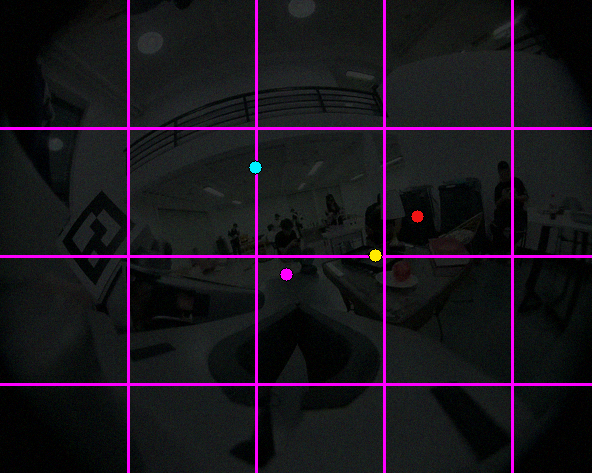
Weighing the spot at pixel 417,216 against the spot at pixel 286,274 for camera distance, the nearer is the spot at pixel 417,216.
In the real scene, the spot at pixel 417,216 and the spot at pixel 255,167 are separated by 3.80 m, point to point.
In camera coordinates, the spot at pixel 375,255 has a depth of 0.66 m.
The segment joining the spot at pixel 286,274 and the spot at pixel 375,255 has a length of 2.24 m.
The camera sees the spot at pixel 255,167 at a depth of 3.48 m.
